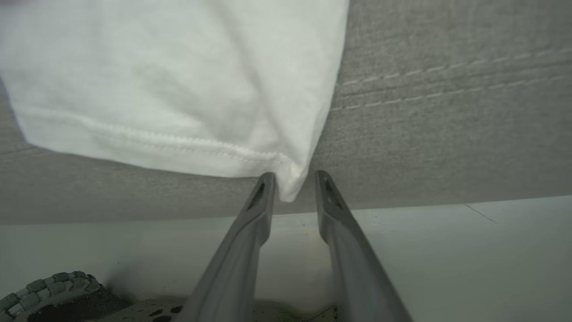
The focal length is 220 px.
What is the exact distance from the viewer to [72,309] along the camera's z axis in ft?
1.052

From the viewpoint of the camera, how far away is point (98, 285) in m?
0.375

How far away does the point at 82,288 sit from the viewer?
344mm

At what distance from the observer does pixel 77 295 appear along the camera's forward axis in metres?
0.334
